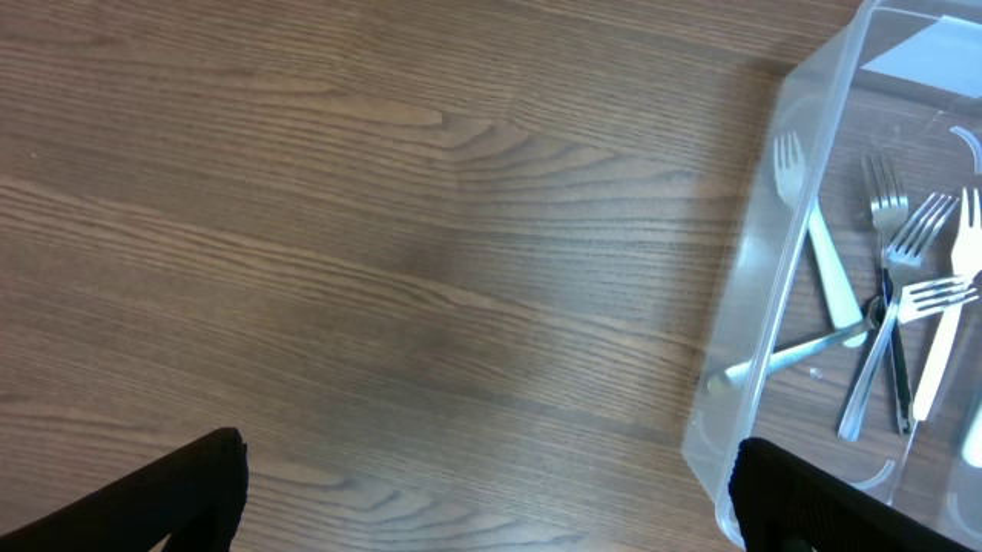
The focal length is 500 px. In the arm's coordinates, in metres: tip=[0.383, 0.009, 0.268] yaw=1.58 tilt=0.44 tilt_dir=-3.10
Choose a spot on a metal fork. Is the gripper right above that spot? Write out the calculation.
Metal fork: at (915, 236)
Where the gripper would land: (496, 315)
Offset right in the image ≈ 0.306 m
Offset up in the image ≈ 0.060 m
Image right, in the arm's axes = (cos(yaw), sin(yaw)) = (cos(1.58), sin(1.58)) = (-0.009, 1.000)
Image up, in the arm's axes = (-sin(yaw), cos(yaw)) = (-1.000, -0.009)
Move = offset right * image right + offset up * image up = 0.306 * (-0.009, 1.000) + 0.060 * (-1.000, -0.009) = (-0.063, 0.305) m
New position = tip + move = (0.383, 0.009) + (-0.063, 0.305) = (0.320, 0.314) m
Length of the move = sqrt((-0.063)^2 + 0.305^2) = 0.311 m
Lined up (within 0.02 m)? 0.311 >= 0.02, so no
